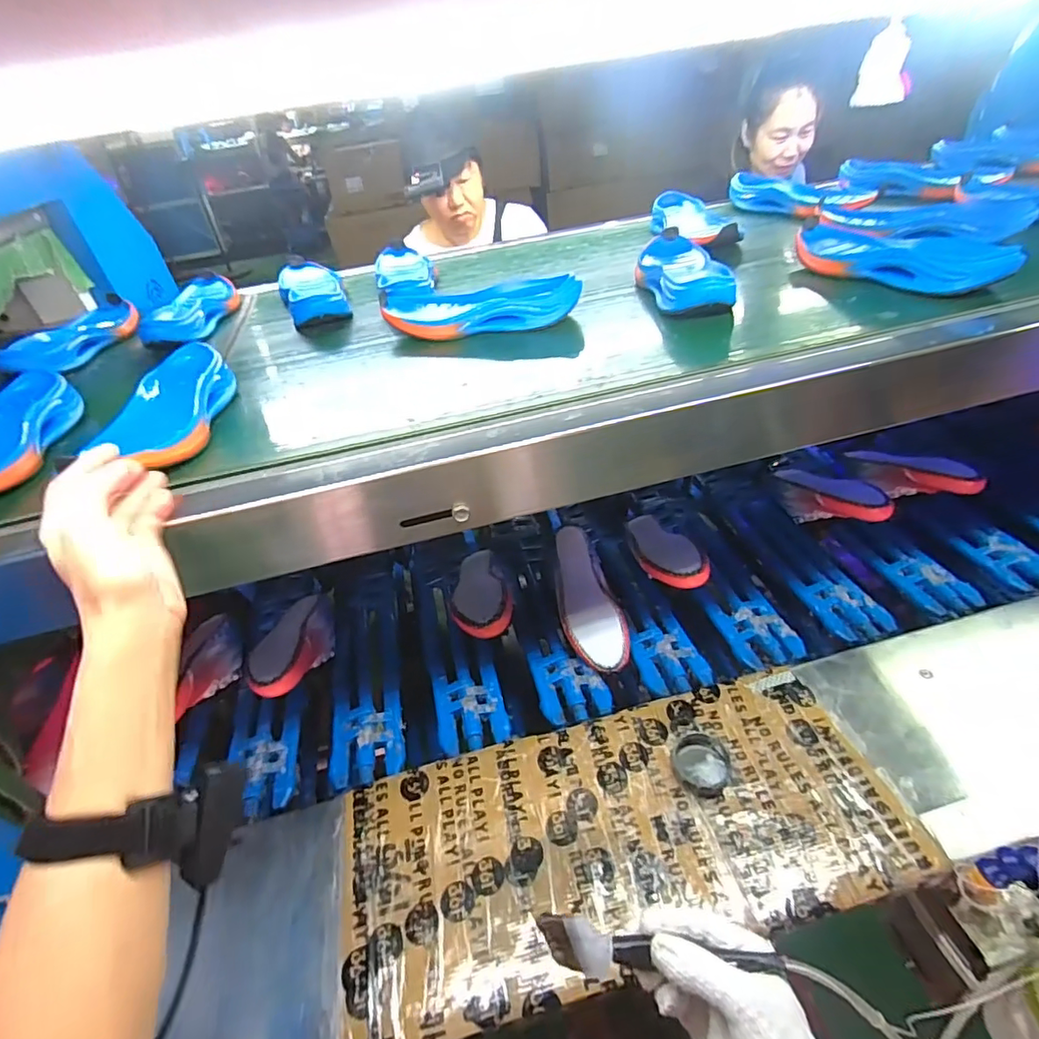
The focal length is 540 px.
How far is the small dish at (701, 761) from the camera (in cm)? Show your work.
Endpoints: (702, 733), (702, 797)
Actual size ≈ 7.1 cm
Apparent size = 797 − 733 = 64 px
Depth = focal length × actual size ÷ apparent size = 540 × 7.1 ÷ 64 = 59.9 cm
